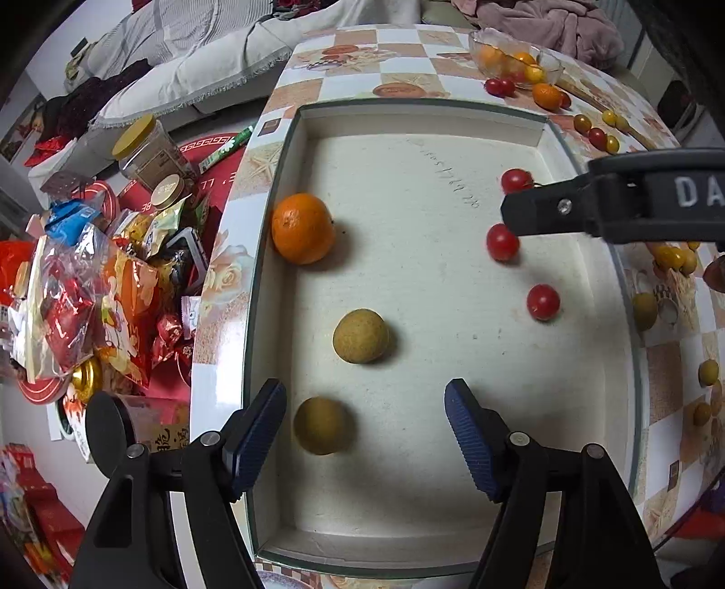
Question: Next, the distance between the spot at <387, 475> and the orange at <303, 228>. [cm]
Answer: That's roughly 13.3 centimeters.

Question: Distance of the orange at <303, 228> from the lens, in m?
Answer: Around 0.133 meters.

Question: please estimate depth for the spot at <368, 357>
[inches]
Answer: Roughly 5.0 inches from the viewpoint.

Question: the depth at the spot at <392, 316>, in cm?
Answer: Estimated at 15.0 centimeters.

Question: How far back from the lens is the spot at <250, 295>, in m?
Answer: It's 0.126 meters away.

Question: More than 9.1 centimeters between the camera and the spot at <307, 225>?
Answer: Yes.

